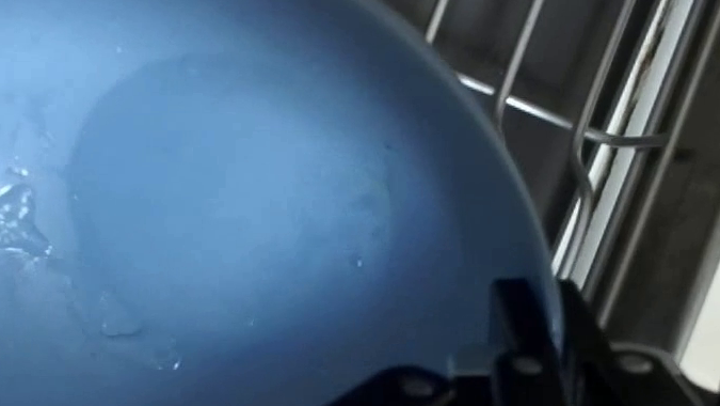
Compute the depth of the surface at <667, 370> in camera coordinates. 4.9 inches, roughly.
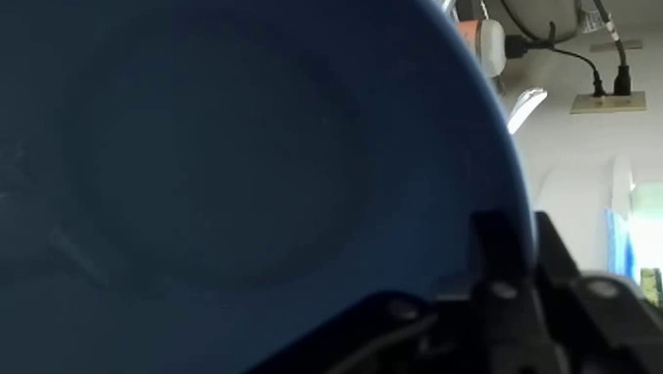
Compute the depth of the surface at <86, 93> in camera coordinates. 7.4 inches, roughly.
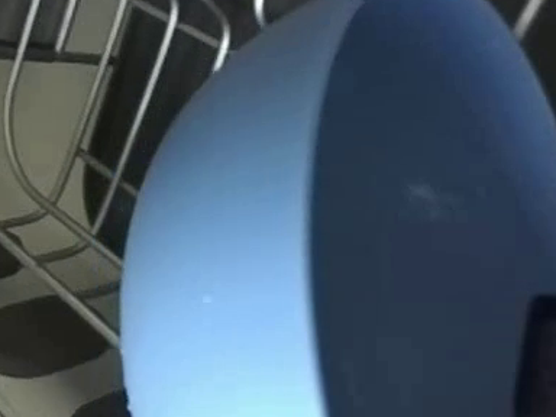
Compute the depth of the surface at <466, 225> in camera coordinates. 12.5 inches, roughly.
